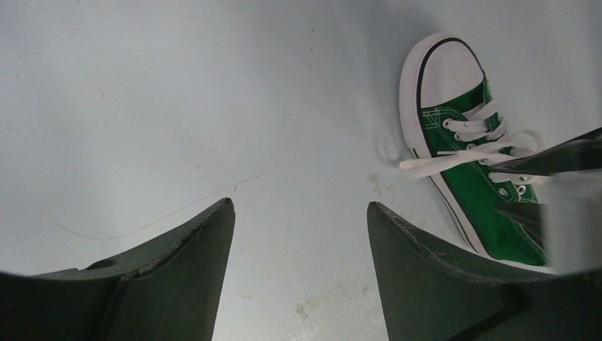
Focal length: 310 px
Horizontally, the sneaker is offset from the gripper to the right.
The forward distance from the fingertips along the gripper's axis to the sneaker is 12 cm.
